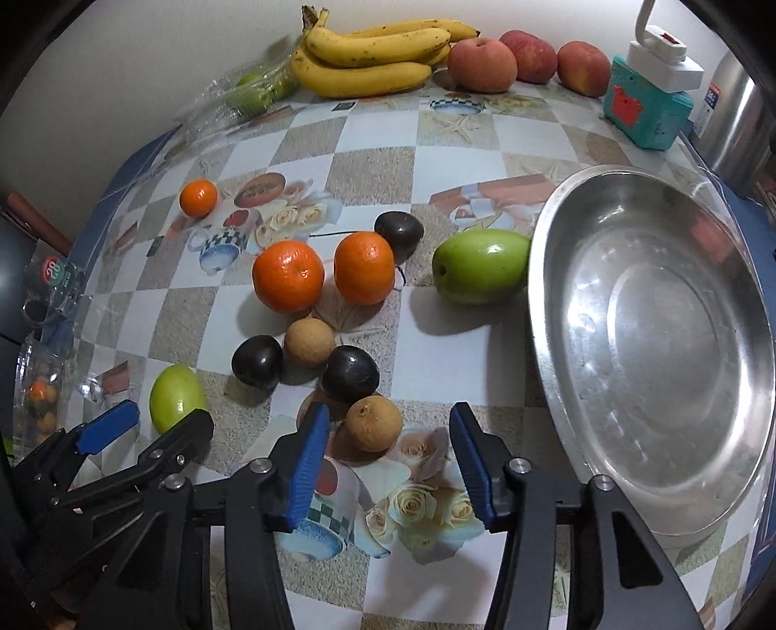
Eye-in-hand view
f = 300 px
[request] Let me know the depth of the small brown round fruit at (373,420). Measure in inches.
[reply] ~4.7 inches.
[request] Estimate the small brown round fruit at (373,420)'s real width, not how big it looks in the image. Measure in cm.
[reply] ~2.4 centimeters.
